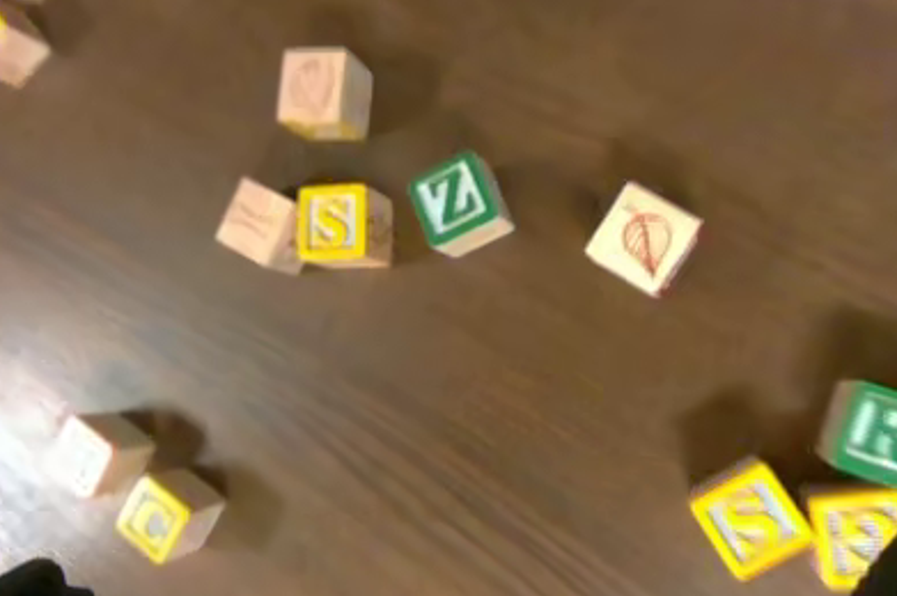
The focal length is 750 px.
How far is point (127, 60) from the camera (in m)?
0.388
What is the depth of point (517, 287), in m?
0.320
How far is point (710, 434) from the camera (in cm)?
29.4
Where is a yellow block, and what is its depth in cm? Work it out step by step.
Pixel: (755, 528)
Endpoints: (725, 479), (777, 562)
Apparent size = sqrt((777 - 725)**2 + (562 - 479)**2) = 98 px
Real size ~ 3.3 cm
Depth = focal length * real size / apparent size = 750 * 3.3 / 98 = 25.3 cm
